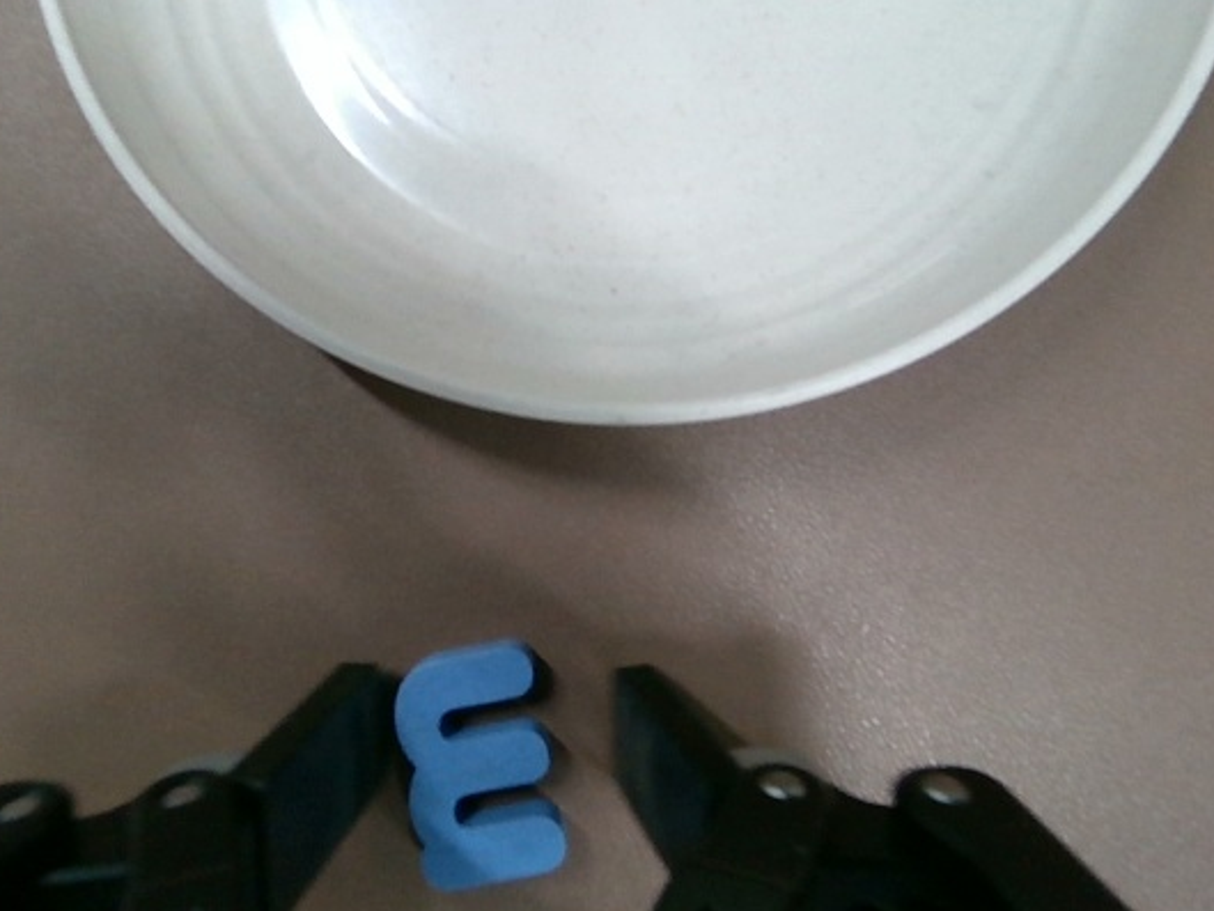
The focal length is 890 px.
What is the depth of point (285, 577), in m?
0.155
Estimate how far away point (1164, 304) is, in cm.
15.6
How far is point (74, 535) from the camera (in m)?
0.156
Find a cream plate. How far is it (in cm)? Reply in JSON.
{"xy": [623, 90], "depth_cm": 15.8}
